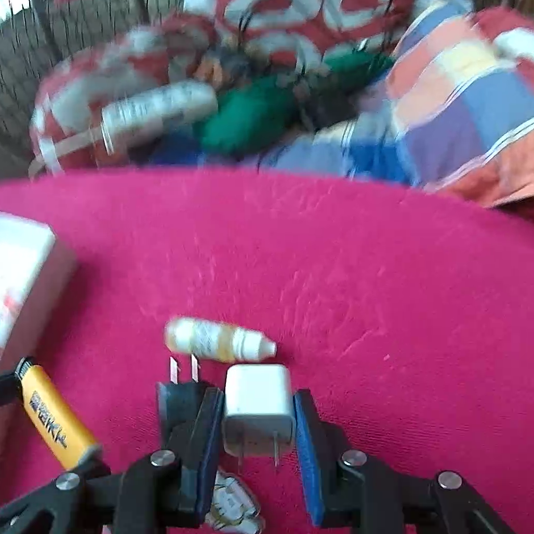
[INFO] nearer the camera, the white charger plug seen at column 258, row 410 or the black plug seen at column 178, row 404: white charger plug
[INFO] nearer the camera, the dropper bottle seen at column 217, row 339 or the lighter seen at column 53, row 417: lighter
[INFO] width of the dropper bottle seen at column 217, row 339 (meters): 0.021
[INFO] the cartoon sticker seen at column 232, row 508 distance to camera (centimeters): 13.2
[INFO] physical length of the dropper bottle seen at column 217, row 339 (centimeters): 6.3
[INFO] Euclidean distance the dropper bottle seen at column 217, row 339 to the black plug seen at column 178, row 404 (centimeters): 3.9
